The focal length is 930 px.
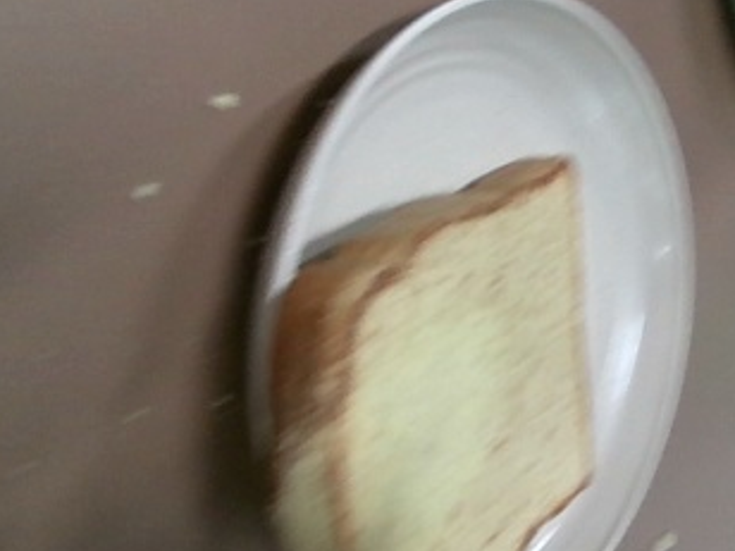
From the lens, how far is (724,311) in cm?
43.2

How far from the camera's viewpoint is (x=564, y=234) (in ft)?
0.931

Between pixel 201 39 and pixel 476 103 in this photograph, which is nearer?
pixel 201 39

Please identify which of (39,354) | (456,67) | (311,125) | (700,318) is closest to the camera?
(39,354)

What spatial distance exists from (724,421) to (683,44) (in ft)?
0.608

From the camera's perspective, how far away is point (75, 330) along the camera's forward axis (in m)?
0.204

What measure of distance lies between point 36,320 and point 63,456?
1.20 inches

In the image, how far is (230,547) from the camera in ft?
0.782

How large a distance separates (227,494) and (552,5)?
0.556 ft

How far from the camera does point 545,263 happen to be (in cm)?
27.6

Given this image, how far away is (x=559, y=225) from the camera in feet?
0.927

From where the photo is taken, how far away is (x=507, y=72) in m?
0.286

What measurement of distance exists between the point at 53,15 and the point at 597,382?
223mm

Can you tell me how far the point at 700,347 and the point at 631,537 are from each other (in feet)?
0.310

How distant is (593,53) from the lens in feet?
0.981

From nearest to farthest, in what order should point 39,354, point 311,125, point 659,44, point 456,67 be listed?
1. point 39,354
2. point 311,125
3. point 456,67
4. point 659,44

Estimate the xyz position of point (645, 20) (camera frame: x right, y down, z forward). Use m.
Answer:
(0.111, -0.101, 0.358)

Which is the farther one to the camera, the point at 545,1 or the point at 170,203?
the point at 545,1

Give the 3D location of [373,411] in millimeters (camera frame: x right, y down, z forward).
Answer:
(2, 30, 208)

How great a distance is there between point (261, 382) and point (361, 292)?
31 mm

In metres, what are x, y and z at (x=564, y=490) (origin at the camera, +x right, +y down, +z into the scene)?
(0.064, 0.069, 0.295)

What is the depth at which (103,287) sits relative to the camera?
0.208m

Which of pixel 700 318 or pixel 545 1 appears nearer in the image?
pixel 545 1
